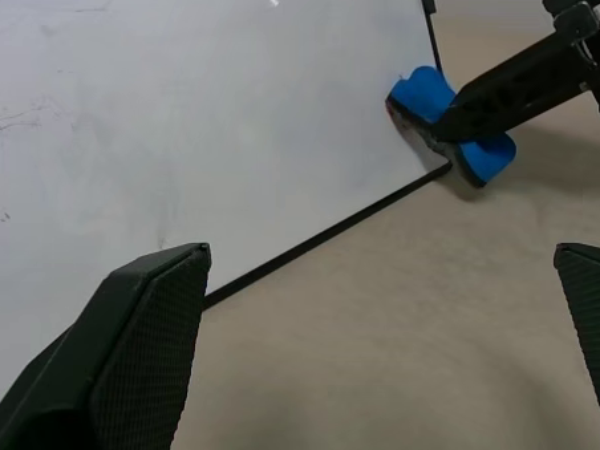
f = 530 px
[request] What distance is the blue eraser at [425, 93] from the camera at?
[reply] About 25.5cm
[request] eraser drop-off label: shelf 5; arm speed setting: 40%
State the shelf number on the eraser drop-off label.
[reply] The eraser drop-off label says shelf 5.
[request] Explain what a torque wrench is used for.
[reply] A torque wrench is used to tighten a bolt or nut to a specific, controlled tightness.
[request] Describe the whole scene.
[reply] A large whiteboard with a dark edge and a few faint marks lies over a plain beige surface. At its corner, a black mechanical arm holds a blue eraser with a dark underside. Dark gripper jaws show at the lower left and right edges of the view.
[request] the depth at the spot at [320, 85]?
[reply] About 23.4cm
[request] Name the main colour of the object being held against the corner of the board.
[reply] It is bright blue.
[request] Which one's nearer, the spot at [316, 175] or the spot at [108, 219]?
[reply] The spot at [108, 219]
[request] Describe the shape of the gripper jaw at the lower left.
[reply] It is a blocky wedge with flat faces and angled edges.
